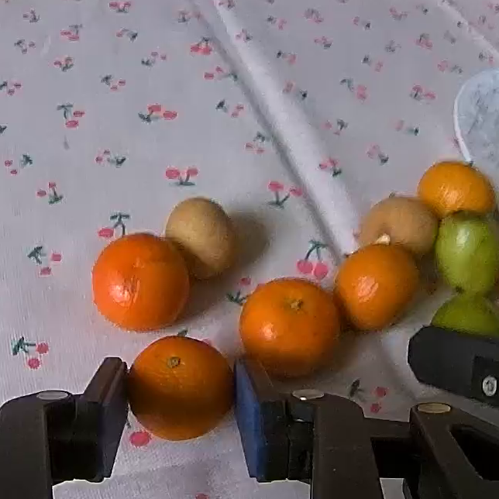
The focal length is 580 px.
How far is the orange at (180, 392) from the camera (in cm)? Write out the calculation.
Physical span ≈ 2.8 cm
Edge pixels: (178, 336), (183, 440)
Span in the image = √((183 − 178)² + (440 − 336)²) = 104 px
Distance from the camera = focal length × physical span ÷ span in the image = 580 × 2.8 ÷ 104 = 15.6 cm
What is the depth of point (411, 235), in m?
0.21
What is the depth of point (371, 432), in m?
0.10
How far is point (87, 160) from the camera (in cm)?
25.4
